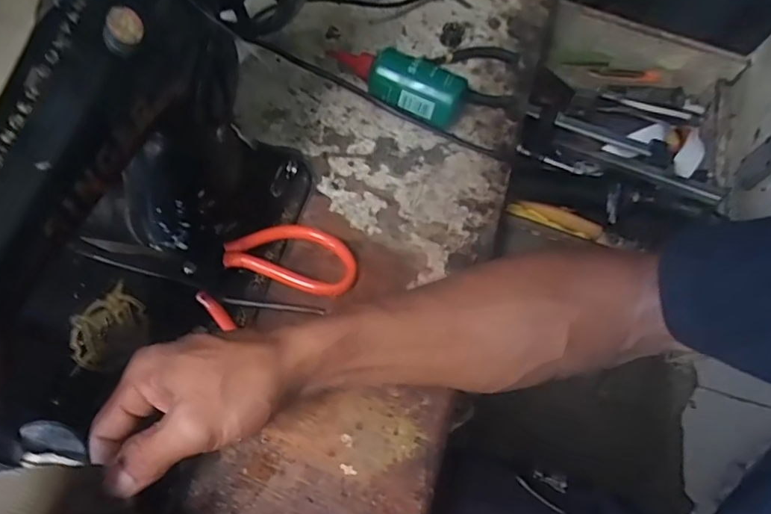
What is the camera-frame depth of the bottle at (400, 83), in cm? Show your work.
Edges: (333, 51), (461, 112)
Real size across the view ≈ 11.8 cm
Apparent size = √((461 - 333)² + (112 - 51)²) = 142 px
Focal length ≈ 530 px
Distance from the camera = focal length · real size / apparent size = 530 · 11.8 / 142 = 44.0 cm
